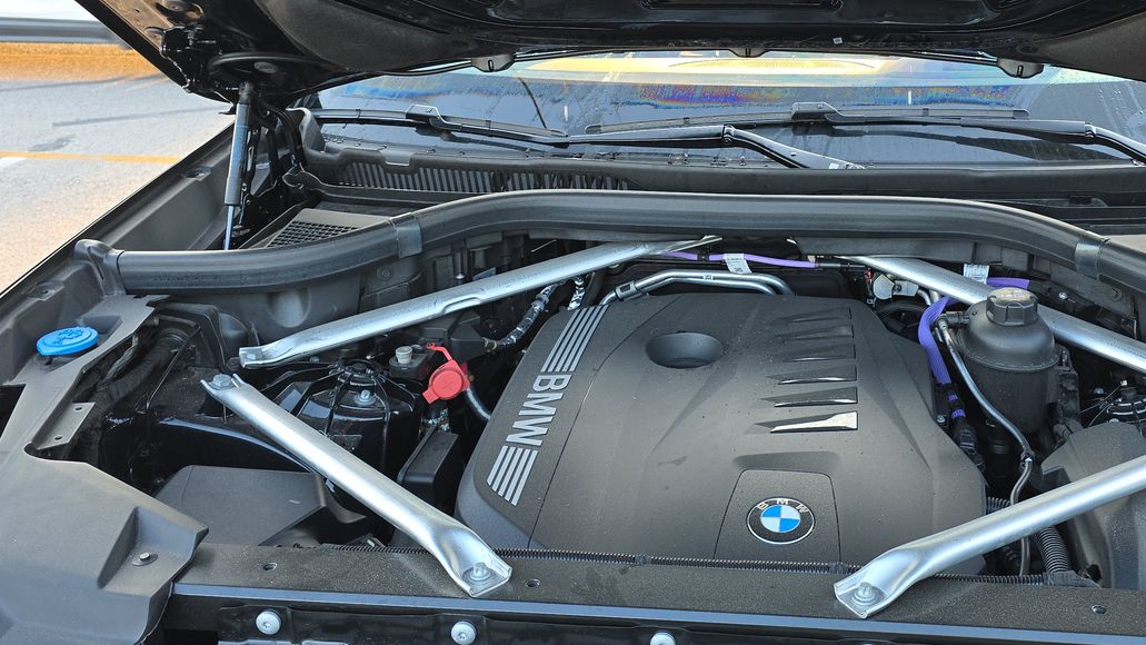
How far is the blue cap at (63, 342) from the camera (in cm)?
130.0
